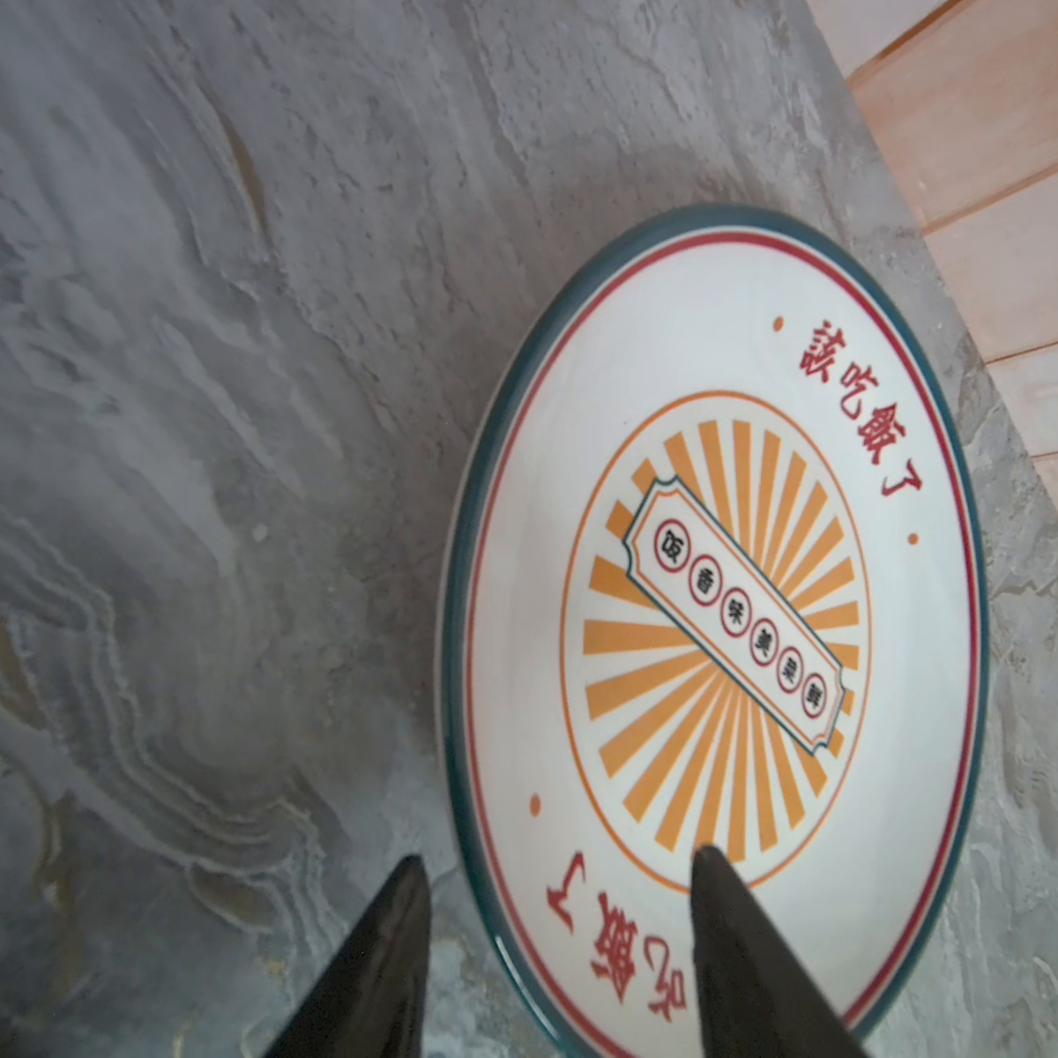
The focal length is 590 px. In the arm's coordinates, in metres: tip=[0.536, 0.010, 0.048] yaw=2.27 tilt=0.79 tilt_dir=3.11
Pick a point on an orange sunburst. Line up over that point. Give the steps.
Orange sunburst: at (632, 637)
Spot straight below the gripper: (510, 858)
Gap right in the image ≈ 0.041 m
Gap up in the image ≈ 0.035 m
Image right, in the arm's axes = (cos(yaw), sin(yaw)) = (cos(2.27), sin(2.27)) = (-0.644, 0.765)
Image up, in the arm's axes = (-sin(yaw), cos(yaw)) = (-0.765, -0.644)
Move = gap right * image right + gap up * image up = 0.041 * (-0.644, 0.765) + 0.035 * (-0.765, -0.644) = (-0.053, 0.009) m
New position = tip + move = (0.536, 0.010) + (-0.053, 0.009) = (0.483, 0.019) m
Length of the move = sqrt((-0.053)^2 + 0.009^2) = 0.054 m
Lined up to begin with (within 0.02 m)? 0.054 >= 0.02, so no
